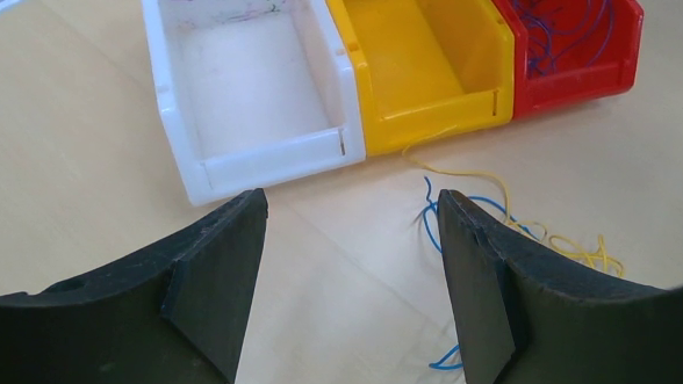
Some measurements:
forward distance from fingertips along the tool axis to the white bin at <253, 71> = 205 mm
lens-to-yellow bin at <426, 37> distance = 415 mm
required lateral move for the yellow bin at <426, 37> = right
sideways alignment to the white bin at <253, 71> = left: 89 mm
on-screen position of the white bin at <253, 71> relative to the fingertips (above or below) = above
